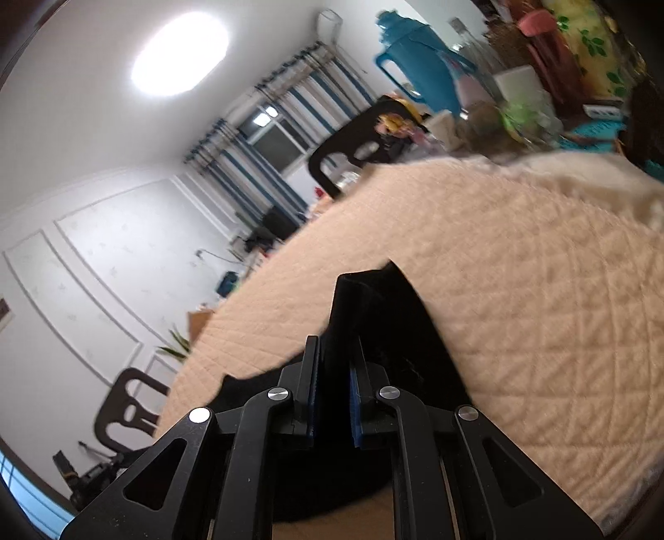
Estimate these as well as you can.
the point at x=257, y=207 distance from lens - 4.34 m.
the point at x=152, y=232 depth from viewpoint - 2.28 m.
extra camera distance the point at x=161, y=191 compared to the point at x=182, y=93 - 0.64 m.
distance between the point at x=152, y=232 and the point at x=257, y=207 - 2.30 m.
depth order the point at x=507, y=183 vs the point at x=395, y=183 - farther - The point at x=395, y=183.
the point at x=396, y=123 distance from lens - 2.00 m.
